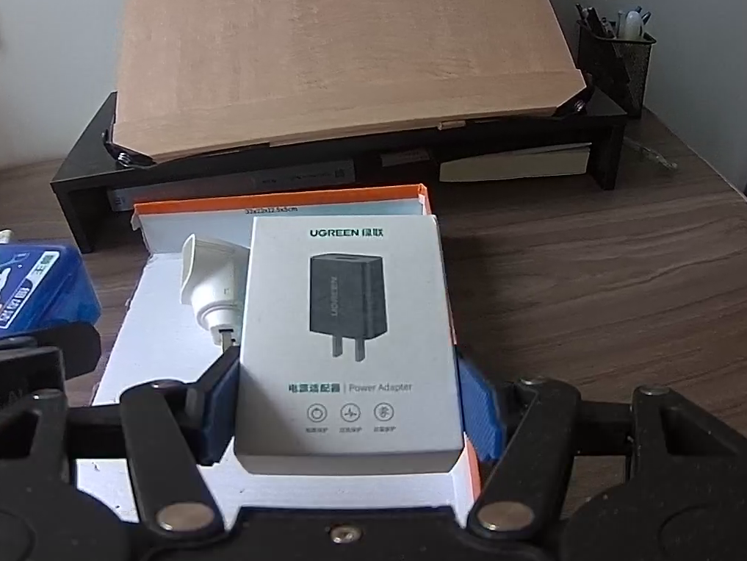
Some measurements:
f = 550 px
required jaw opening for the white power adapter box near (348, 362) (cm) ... 5.0
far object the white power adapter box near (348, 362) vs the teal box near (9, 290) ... teal box
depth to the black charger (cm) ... 13.7
